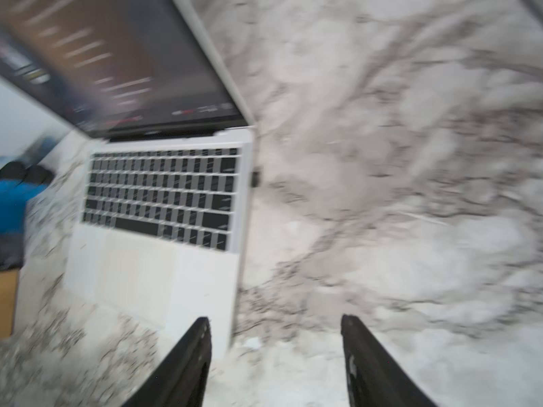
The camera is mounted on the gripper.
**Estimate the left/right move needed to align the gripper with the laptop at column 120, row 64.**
left by 0.136 metres

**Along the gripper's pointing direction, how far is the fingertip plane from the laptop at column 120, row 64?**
0.170 metres

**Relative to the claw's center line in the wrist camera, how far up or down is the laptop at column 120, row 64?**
up by 0.100 metres

